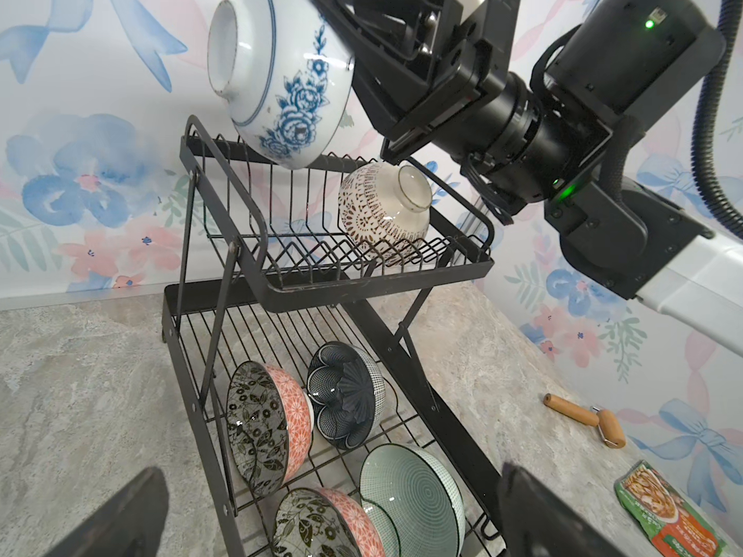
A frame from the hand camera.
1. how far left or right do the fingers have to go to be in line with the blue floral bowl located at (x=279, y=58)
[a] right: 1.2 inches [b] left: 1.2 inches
b
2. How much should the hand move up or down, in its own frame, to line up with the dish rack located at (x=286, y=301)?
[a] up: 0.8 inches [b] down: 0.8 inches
b
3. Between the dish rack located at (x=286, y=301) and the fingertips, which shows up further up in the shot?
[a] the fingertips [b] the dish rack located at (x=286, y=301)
b
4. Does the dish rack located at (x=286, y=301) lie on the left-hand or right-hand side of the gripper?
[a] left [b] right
a
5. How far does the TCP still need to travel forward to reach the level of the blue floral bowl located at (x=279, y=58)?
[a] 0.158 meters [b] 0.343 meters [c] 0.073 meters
a
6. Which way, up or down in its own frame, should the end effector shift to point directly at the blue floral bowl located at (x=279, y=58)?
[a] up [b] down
a
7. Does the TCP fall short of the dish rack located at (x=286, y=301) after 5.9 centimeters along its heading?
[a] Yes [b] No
a
